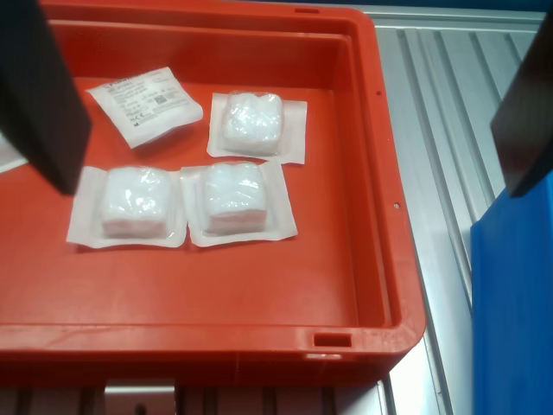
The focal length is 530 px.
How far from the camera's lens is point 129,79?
0.454 metres

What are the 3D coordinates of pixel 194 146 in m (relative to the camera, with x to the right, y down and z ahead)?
(-0.071, -0.048, 0.456)

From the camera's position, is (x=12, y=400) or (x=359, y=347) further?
(x=12, y=400)

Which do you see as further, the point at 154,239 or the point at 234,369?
the point at 154,239

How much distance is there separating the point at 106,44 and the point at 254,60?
0.420 feet

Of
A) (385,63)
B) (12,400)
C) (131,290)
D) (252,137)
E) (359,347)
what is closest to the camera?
(359,347)

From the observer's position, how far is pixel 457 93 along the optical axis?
524 mm

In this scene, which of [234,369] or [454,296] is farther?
[454,296]

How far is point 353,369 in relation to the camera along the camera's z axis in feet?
1.068

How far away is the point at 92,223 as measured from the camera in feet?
1.313

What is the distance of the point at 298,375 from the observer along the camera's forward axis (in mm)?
333

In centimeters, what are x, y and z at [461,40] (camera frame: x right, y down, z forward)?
(19.8, -17.3, 56.9)

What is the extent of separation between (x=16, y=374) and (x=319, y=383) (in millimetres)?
187

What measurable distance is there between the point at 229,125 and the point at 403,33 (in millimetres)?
242

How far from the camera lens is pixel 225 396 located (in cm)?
35.0

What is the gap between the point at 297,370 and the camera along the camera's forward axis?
324 millimetres

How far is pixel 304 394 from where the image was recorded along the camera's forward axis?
356 mm

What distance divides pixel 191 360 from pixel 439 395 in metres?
0.177

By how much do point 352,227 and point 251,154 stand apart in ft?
0.359

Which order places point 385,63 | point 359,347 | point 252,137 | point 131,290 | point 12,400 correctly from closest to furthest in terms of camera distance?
point 359,347
point 12,400
point 131,290
point 252,137
point 385,63

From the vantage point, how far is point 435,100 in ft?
1.693

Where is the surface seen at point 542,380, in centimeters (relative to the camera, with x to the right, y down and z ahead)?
(14.5, 9.8, 29.0)

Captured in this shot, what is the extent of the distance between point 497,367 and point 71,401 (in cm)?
27.6
